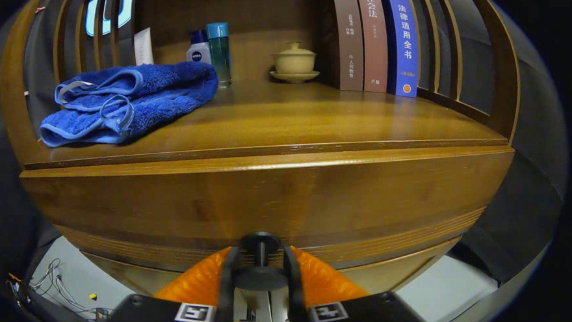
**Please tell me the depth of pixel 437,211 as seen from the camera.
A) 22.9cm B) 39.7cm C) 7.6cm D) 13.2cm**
D

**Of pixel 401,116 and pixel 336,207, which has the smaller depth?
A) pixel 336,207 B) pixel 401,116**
A

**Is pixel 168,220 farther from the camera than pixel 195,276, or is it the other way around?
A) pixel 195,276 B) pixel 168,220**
B

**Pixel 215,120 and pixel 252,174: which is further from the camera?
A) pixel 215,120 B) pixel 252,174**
A

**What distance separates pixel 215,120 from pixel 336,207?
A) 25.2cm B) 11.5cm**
B

